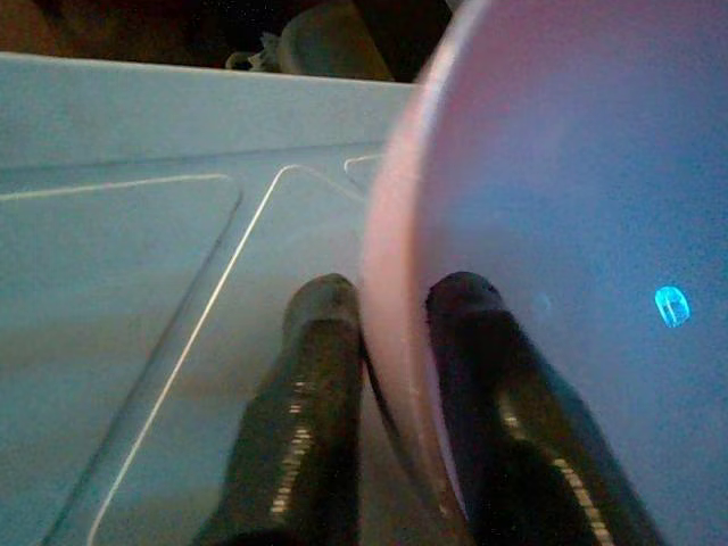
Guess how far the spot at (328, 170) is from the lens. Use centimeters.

The spot at (328, 170) lies at roughly 13 centimeters from the camera.

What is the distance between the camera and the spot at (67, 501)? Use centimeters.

The z-distance from the camera to the spot at (67, 501) is 7 centimeters.

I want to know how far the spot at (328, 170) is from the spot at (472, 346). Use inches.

The spot at (472, 346) lies at a distance from the spot at (328, 170) of about 3 inches.

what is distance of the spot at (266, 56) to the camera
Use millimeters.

The depth of the spot at (266, 56) is 771 millimeters.

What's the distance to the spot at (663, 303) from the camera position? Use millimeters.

Seen from the camera, the spot at (663, 303) lies at a depth of 140 millimeters.

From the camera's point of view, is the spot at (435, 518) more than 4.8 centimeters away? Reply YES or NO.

YES

